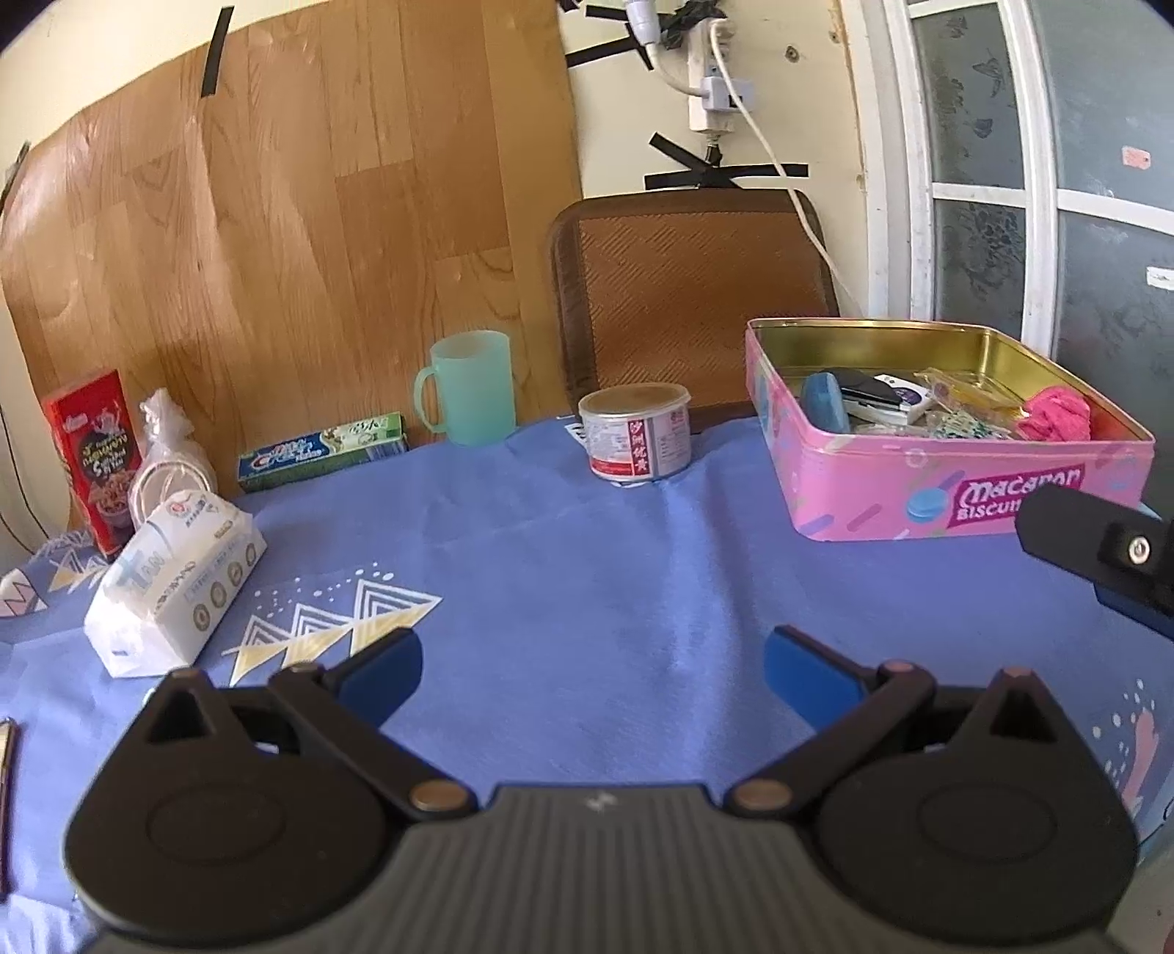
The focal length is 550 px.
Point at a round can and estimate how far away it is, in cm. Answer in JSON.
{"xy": [635, 434], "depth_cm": 39.7}
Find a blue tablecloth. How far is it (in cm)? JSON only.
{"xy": [588, 588], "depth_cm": 30.8}
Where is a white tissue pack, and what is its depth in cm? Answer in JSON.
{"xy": [173, 584], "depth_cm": 27.0}
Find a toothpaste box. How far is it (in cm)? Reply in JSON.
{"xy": [323, 452], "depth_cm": 52.6}
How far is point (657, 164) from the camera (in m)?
0.556
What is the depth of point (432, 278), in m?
0.551
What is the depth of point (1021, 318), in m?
0.491
